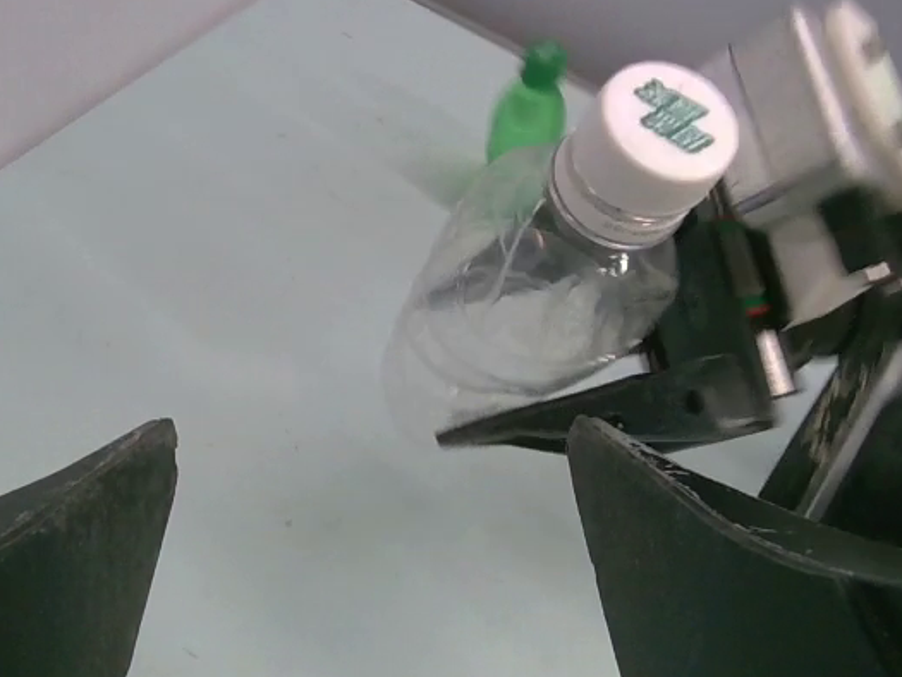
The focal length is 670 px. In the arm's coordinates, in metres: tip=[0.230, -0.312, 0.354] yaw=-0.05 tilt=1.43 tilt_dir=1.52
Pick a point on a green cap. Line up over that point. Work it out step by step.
Green cap: pixel (543, 60)
Where the gripper would land: (372, 651)
Gap right in the picture ≈ 0.124 m
Gap up in the picture ≈ 0.367 m
Picture right, in the arm's axes = (cos(yaw), sin(yaw)) = (cos(-0.05), sin(-0.05)) = (0.999, -0.050)
Picture up, in the arm's axes = (-sin(yaw), cos(yaw)) = (0.050, 0.999)
Move = gap right × picture right + gap up × picture up = 0.124 × (0.999, -0.050) + 0.367 × (0.050, 0.999) = (0.142, 0.360) m
Target = tip + move = (0.230, -0.312) + (0.142, 0.360) = (0.372, 0.048) m
Distance to move = √(0.142² + 0.360²) = 0.387 m
Lined up before moving (within 0.02 m)? 0.387 ≥ 0.02, so no
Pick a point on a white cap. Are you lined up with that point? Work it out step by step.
White cap: pixel (652, 146)
Where the gripper would land: (372, 651)
Gap right in the picture ≈ 0.055 m
Gap up in the picture ≈ 0.039 m
Picture right, in the arm's axes = (cos(yaw), sin(yaw)) = (cos(-0.05), sin(-0.05)) = (0.999, -0.050)
Picture up, in the arm's axes = (-sin(yaw), cos(yaw)) = (0.050, 0.999)
Move = gap right × picture right + gap up × picture up = 0.055 × (0.999, -0.050) + 0.039 × (0.050, 0.999) = (0.057, 0.036) m
Target = tip + move = (0.230, -0.312) + (0.057, 0.036) = (0.287, -0.276) m
Distance to move = √(0.057² + 0.036²) = 0.067 m
Lined up (within 0.02 m)? 0.067 ≥ 0.02, so no
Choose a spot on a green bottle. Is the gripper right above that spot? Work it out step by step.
Green bottle: pixel (530, 115)
Where the gripper would land: (372, 651)
Gap right in the picture ≈ 0.124 m
Gap up in the picture ≈ 0.366 m
Picture right, in the arm's axes = (cos(yaw), sin(yaw)) = (cos(-0.05), sin(-0.05)) = (0.999, -0.050)
Picture up, in the arm's axes = (-sin(yaw), cos(yaw)) = (0.050, 0.999)
Move = gap right × picture right + gap up × picture up = 0.124 × (0.999, -0.050) + 0.366 × (0.050, 0.999) = (0.142, 0.359) m
Target = tip + move = (0.230, -0.312) + (0.142, 0.359) = (0.372, 0.047) m
Distance to move = √(0.142² + 0.359²) = 0.386 m
Lined up (within 0.02 m)? 0.386 ≥ 0.02, so no
